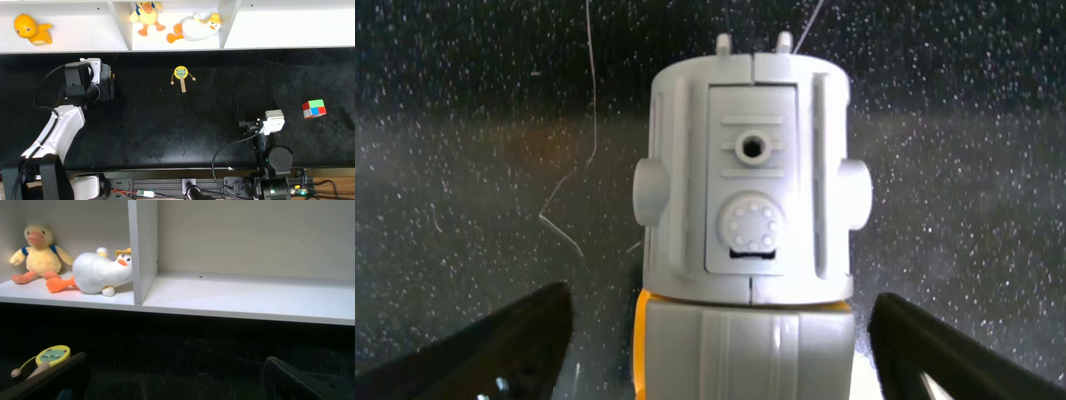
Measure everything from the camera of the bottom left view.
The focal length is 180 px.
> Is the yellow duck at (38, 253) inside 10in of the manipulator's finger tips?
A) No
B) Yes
A
